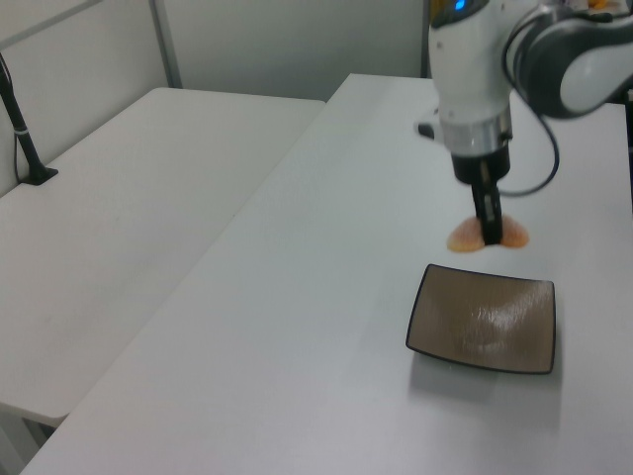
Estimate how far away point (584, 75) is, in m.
0.625
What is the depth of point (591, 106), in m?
0.652
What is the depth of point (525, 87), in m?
0.677
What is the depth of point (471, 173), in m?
0.803
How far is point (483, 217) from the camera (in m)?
0.813
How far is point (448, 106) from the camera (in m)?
0.748
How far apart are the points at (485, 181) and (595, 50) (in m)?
0.227
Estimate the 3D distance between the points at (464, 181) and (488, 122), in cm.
10.3
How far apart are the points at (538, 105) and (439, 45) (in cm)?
13.2
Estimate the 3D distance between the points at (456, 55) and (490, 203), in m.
0.219
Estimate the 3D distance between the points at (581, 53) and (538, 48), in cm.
4.7
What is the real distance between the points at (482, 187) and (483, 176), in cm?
1.8
